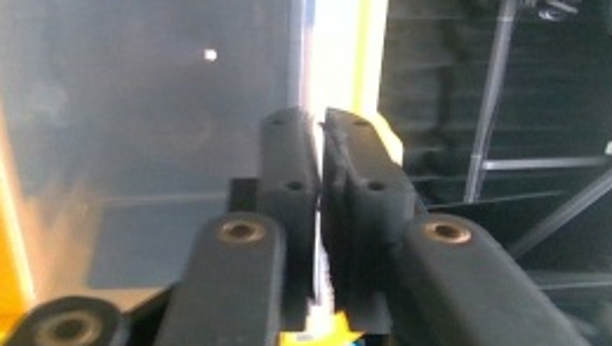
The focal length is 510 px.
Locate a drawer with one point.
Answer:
(128, 69)

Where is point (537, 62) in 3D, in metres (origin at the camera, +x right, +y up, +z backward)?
(0.957, 0.462, -2.155)

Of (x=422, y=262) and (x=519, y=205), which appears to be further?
(x=519, y=205)

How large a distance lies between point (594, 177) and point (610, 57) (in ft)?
3.688

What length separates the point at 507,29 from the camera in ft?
6.647

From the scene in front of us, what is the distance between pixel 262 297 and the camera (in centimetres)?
6.2

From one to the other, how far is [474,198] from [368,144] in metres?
2.338

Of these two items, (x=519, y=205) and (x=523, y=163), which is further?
(x=523, y=163)

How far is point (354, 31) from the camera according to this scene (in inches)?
3.80

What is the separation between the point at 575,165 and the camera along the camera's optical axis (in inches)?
90.90

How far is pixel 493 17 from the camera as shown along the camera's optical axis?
6.692 ft

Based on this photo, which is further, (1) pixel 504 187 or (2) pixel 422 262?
(1) pixel 504 187

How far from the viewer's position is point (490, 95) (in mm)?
2161

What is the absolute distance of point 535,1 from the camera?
1.935 m

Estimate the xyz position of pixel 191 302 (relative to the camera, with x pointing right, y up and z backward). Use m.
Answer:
(-0.014, -0.015, -0.061)

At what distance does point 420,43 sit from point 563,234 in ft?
3.152

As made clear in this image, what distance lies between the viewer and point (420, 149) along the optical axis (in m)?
2.265

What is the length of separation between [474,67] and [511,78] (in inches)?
7.03
